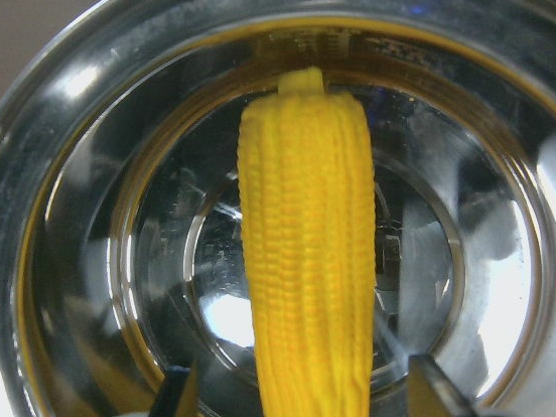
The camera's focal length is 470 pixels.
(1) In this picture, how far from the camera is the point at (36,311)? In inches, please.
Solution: 6.6 inches
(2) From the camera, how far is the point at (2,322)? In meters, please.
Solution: 0.155 meters
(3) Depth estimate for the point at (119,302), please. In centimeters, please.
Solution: 22.0 centimeters
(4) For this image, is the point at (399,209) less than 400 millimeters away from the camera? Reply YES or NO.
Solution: YES
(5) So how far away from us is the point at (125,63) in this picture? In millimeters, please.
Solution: 138 millimeters
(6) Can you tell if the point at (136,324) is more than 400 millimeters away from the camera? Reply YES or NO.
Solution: NO
